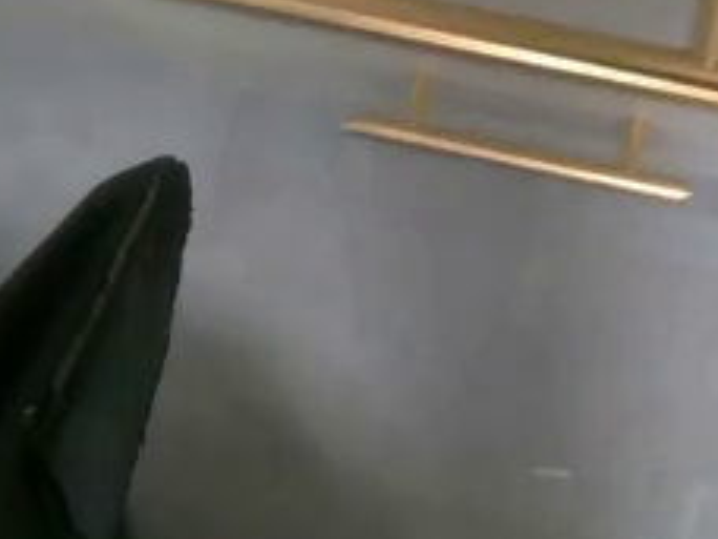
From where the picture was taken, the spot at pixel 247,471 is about 687 millimetres away.
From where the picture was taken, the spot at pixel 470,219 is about 658 millimetres away.
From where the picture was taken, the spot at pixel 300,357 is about 680 millimetres away.
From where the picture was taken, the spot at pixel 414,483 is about 666 millimetres away.
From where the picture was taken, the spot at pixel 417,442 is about 665 millimetres away.
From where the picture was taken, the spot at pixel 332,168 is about 676 millimetres away.
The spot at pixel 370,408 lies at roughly 670 millimetres from the camera.
